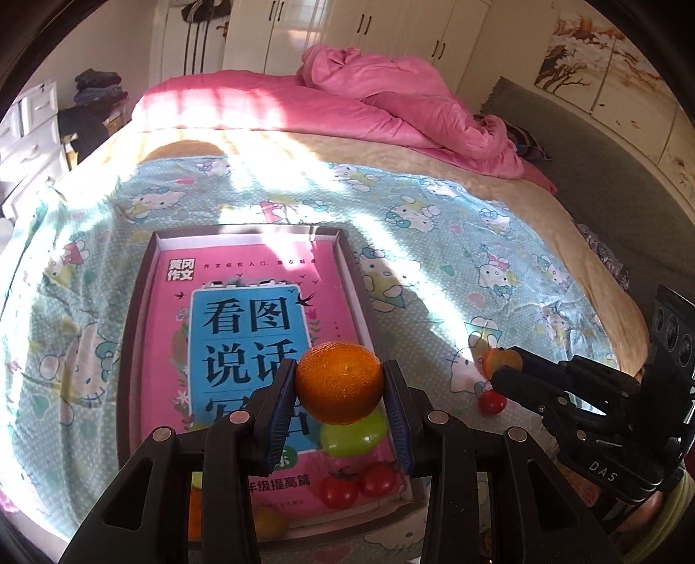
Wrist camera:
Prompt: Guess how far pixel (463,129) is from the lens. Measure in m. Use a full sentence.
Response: The distance between the lens and pixel (463,129) is 0.561 meters.

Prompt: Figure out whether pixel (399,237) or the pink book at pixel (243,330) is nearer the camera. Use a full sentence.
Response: For the pink book at pixel (243,330) versus pixel (399,237), closer to the camera is the pink book at pixel (243,330).

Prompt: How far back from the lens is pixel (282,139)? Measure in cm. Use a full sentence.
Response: From where the picture was taken, pixel (282,139) is about 54.8 centimeters away.

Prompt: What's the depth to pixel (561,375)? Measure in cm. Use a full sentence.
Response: Seen from the camera, pixel (561,375) lies at a depth of 13.5 centimeters.

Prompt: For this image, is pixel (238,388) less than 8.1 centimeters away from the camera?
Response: nope

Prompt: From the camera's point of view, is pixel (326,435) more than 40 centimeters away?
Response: nope

